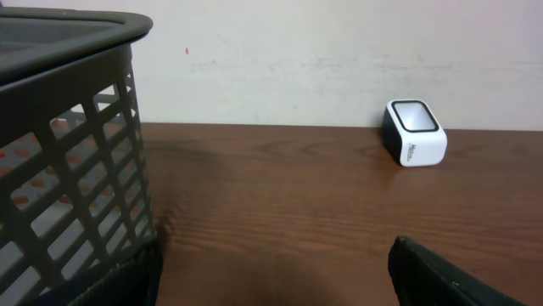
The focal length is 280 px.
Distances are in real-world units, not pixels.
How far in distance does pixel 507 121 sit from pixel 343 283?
600mm

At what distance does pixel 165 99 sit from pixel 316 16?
0.379m

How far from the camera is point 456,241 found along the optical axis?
0.382 meters

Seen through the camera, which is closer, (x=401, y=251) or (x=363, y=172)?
(x=401, y=251)

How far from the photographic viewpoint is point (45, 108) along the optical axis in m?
0.153

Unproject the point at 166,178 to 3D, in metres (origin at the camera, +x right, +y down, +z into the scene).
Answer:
(-0.191, 0.047, 0.493)

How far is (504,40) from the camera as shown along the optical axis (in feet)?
1.757

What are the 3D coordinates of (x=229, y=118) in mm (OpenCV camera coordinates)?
(-105, -82, 663)

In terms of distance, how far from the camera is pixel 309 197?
45.4 cm

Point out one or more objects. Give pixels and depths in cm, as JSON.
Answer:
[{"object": "scanner", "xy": [414, 134], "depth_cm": 50.3}]

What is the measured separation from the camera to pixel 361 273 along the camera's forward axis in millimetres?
343

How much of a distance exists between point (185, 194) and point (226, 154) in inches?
5.06

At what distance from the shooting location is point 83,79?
175 mm

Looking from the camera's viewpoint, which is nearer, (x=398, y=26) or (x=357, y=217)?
(x=357, y=217)

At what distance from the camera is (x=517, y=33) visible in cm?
52.7

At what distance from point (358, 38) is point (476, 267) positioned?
1.419 ft

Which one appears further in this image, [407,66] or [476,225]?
[407,66]

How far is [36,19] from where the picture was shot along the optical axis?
24.2cm
